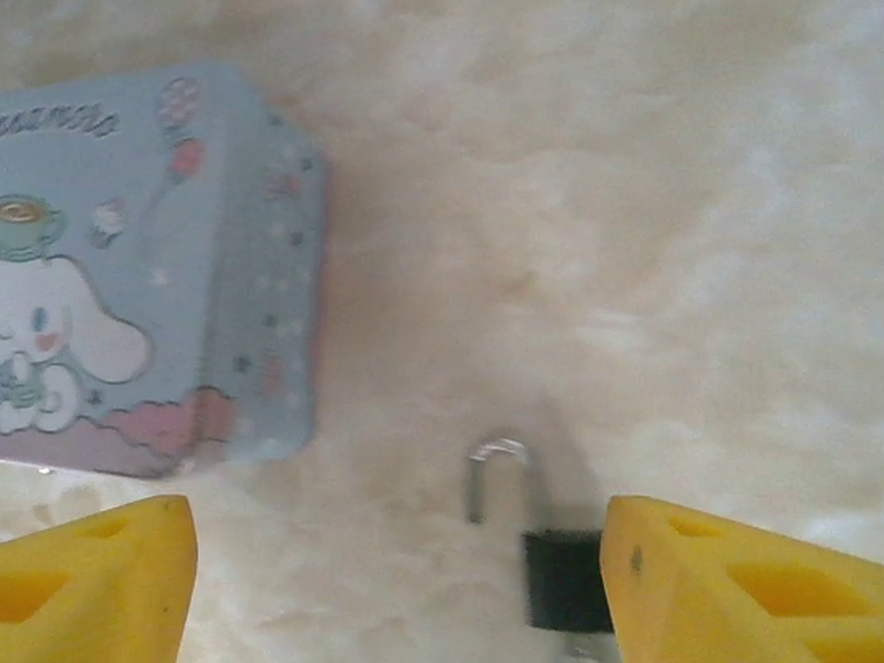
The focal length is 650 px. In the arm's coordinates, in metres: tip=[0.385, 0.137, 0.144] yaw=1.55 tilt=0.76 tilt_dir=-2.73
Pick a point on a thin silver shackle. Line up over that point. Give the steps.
Thin silver shackle: at (493, 470)
Spot straight below the gripper: (545, 474)
Gap right in the picture ≈ -0.018 m
Gap up in the picture ≈ 0.002 m
Picture right, in the arm's axes = (cos(yaw), sin(yaw)) = (cos(1.55), sin(1.55)) = (0.021, 1.000)
Picture up, in the arm's axes = (-sin(yaw), cos(yaw)) = (-1.000, 0.021)
Move = gap right × picture right + gap up × picture up = -0.018 × (0.021, 1.000) + 0.002 × (-1.000, 0.021) = (-0.002, -0.018) m
Target = tip + move = (0.385, 0.137) + (-0.002, -0.018) = (0.383, 0.119) m
Distance to move = √((-0.002)² + (-0.018)²) = 0.018 m
Lined up already (within 0.02 m)? 0.018 < 0.02, so yes
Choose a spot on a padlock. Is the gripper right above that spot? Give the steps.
Padlock: at (567, 577)
Spot straight below the gripper: (545, 474)
Gap right in the picture ≈ 0.007 m
Gap up in the picture ≈ -0.029 m
Picture right, in the arm's axes = (cos(yaw), sin(yaw)) = (cos(1.55), sin(1.55)) = (0.021, 1.000)
Picture up, in the arm's axes = (-sin(yaw), cos(yaw)) = (-1.000, 0.021)
Move = gap right × picture right + gap up × picture up = 0.007 × (0.021, 1.000) + (-0.029) × (-1.000, 0.021) = (0.029, 0.006) m
Target = tip + move = (0.385, 0.137) + (0.029, 0.006) = (0.414, 0.143) m
Distance to move = √(0.029² + 0.006²) = 0.030 m
Lined up (within 0.02 m)? 0.030 ≥ 0.02, so no
